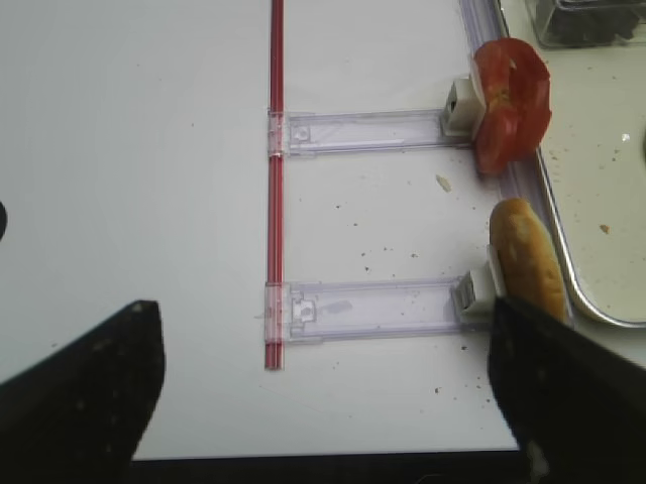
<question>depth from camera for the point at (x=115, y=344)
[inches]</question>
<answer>It's about 3.8 inches away.</answer>
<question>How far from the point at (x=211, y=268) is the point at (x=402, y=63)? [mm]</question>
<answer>Roughly 226 millimeters in a straight line.</answer>
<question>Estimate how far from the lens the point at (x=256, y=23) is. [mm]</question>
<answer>Looks like 432 millimeters.</answer>
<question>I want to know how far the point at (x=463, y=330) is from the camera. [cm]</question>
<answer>I'd estimate 31.3 centimeters.</answer>
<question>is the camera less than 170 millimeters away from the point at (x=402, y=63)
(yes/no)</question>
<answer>no</answer>
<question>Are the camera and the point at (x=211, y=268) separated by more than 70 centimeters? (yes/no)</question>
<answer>no</answer>
